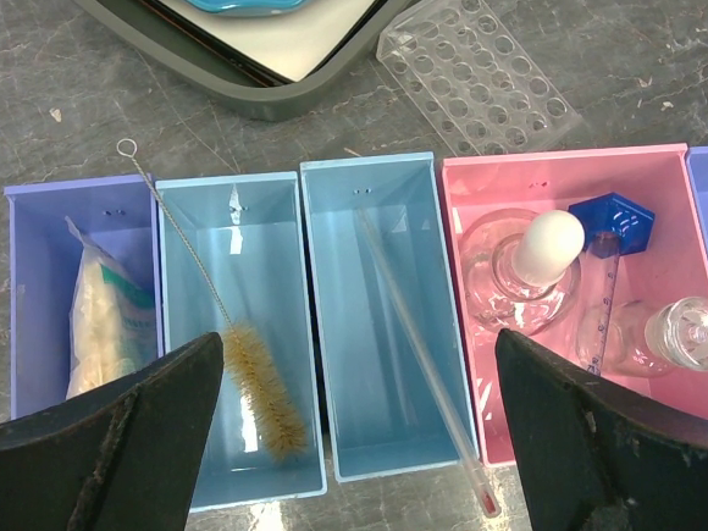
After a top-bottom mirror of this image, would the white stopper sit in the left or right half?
right

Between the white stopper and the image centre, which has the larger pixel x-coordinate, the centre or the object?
the object

